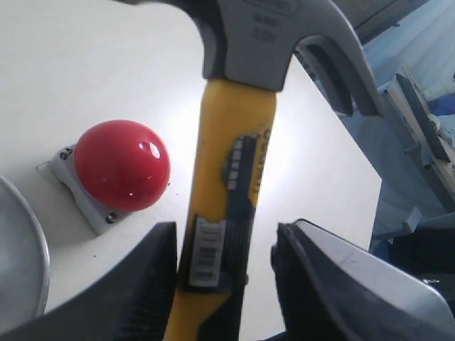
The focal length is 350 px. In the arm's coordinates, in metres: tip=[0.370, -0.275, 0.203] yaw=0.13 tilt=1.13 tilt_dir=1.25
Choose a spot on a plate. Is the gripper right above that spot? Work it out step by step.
Plate: pixel (18, 263)
Going straight down, the gripper lands at: (23, 324)
Gap right in the picture ≈ -0.018 m
Gap up in the picture ≈ 0.038 m
Picture right, in the arm's axes = (cos(yaw), sin(yaw)) = (cos(0.13), sin(0.13)) = (0.992, 0.130)
Picture up, in the arm's axes = (-sin(yaw), cos(yaw)) = (-0.130, 0.992)
Move = gap right × picture right + gap up × picture up = -0.018 × (0.992, 0.130) + 0.038 × (-0.130, 0.992) = (-0.023, 0.035) m
Target = tip + move = (0.370, -0.275) + (-0.023, 0.035) = (0.347, -0.240) m
Distance to move = √((-0.023)² + 0.035²) = 0.042 m
Lined up (within 0.02 m)? 0.042 ≥ 0.02, so no
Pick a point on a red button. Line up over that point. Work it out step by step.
Red button: pixel (121, 165)
Going straight down, the gripper lands at: (23, 324)
Gap right in the picture ≈ 0.023 m
Gap up in the picture ≈ 0.115 m
Picture right, in the arm's axes = (cos(yaw), sin(yaw)) = (cos(0.13), sin(0.13)) = (0.992, 0.130)
Picture up, in the arm's axes = (-sin(yaw), cos(yaw)) = (-0.130, 0.992)
Move = gap right × picture right + gap up × picture up = 0.023 × (0.992, 0.130) + 0.115 × (-0.130, 0.992) = (0.008, 0.117) m
Target = tip + move = (0.370, -0.275) + (0.008, 0.117) = (0.378, -0.158) m
Distance to move = √(0.008² + 0.117²) = 0.117 m
Lined up already (within 0.02 m)? 0.117 ≥ 0.02, so no
